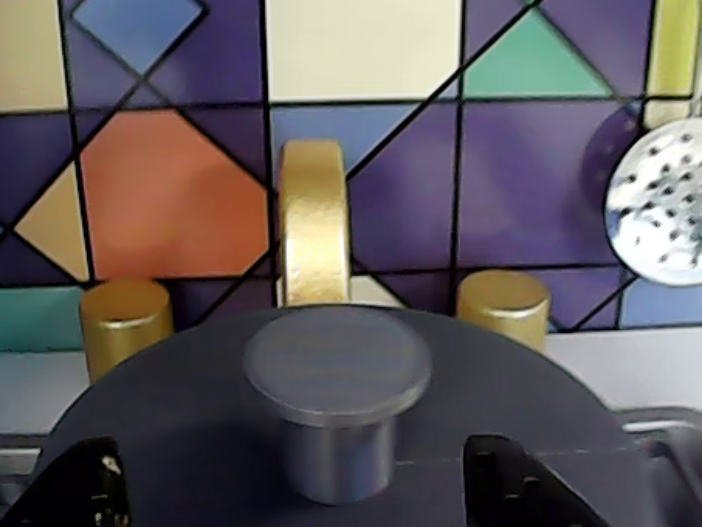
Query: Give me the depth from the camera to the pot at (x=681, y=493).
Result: 26.2 cm
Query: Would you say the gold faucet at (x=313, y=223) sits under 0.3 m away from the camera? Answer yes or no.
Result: yes
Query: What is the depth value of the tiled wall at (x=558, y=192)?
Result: 29.1 cm
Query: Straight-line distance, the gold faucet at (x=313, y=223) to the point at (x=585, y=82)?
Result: 10.3 cm
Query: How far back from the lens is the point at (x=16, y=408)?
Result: 27.7 cm
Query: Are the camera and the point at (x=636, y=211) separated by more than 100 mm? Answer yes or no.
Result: yes
